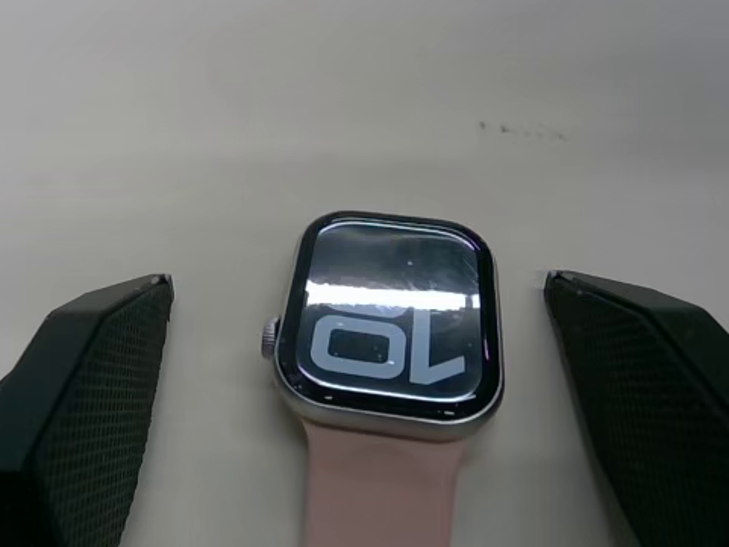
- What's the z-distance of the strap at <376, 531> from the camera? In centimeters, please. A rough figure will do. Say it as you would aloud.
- Nine centimetres.
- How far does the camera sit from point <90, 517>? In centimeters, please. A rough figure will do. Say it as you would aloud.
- Seven centimetres.
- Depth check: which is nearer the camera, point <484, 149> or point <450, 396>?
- Point <450, 396>.
